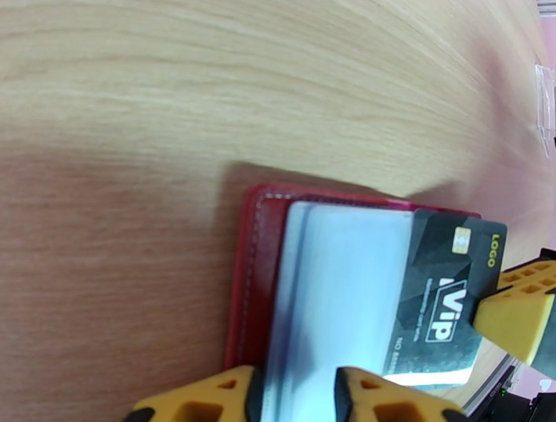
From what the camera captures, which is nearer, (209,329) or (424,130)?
(209,329)

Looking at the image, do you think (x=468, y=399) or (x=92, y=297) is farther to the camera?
(x=468, y=399)

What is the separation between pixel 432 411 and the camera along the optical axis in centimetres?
5.9

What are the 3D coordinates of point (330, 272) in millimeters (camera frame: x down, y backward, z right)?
(18, -94, 15)

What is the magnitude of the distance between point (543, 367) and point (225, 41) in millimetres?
185

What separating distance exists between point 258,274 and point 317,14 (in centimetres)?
8.4

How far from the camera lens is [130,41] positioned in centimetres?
6.5

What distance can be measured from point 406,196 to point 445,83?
70mm

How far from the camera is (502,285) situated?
133 mm

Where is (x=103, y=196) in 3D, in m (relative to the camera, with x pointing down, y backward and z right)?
(-0.003, -0.067, -0.040)

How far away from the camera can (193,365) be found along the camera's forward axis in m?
0.084

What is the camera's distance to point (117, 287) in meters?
0.070

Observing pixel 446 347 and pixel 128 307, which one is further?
pixel 446 347

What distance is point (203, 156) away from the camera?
0.263 ft

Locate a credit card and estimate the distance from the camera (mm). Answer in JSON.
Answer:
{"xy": [438, 301], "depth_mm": 123}

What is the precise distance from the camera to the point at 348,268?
0.325 feet

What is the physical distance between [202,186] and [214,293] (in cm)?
2.8

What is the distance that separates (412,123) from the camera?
12.8 cm
